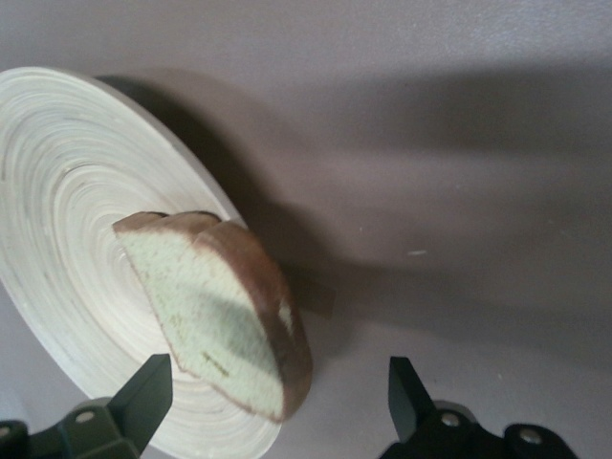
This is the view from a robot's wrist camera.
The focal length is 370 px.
how far to the bread slice at (217,292) from the fingertips
Answer in millimeters. Format: JSON
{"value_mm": 44}
how far to the plate at (88,160) from the fingertips
Answer in millimeters. Format: JSON
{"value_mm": 184}
